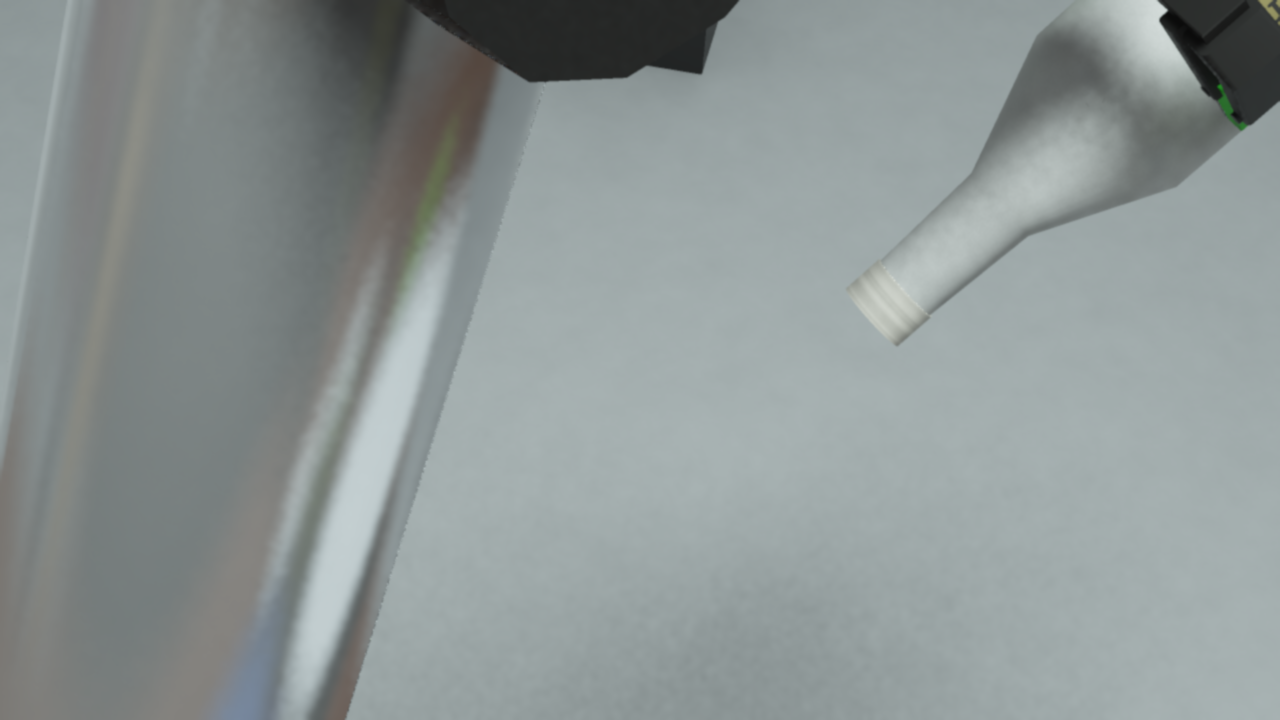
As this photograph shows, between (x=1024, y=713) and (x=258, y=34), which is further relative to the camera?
(x=1024, y=713)

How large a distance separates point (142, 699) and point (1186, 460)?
65.41 inches

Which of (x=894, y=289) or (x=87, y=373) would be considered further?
(x=894, y=289)

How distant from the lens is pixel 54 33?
2.237 meters

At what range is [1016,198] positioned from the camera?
0.603m

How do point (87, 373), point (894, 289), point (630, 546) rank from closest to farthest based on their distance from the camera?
point (87, 373), point (894, 289), point (630, 546)

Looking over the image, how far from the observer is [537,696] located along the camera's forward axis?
1.553 metres

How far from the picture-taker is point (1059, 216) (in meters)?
0.606

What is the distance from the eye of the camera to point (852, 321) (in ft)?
6.316

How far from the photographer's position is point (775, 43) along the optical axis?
230.3 cm

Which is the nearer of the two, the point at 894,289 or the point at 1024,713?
the point at 894,289

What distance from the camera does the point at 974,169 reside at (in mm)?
618

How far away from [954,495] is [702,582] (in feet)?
0.975

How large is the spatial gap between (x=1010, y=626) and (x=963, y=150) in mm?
751

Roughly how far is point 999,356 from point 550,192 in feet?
1.920

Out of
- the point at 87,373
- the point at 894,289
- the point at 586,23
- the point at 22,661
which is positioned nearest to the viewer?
the point at 586,23

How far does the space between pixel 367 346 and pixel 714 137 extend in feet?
6.288

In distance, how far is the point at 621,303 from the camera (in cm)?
192.7

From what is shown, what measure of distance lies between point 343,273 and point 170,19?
1.75 inches

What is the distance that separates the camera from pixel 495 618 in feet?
5.289

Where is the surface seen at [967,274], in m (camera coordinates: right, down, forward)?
(0.122, -0.032, 0.618)

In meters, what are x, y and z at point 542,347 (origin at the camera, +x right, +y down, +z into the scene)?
(-0.110, -0.014, 1.871)

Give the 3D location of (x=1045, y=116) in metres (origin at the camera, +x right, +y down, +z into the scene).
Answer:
(0.145, -0.087, 0.590)
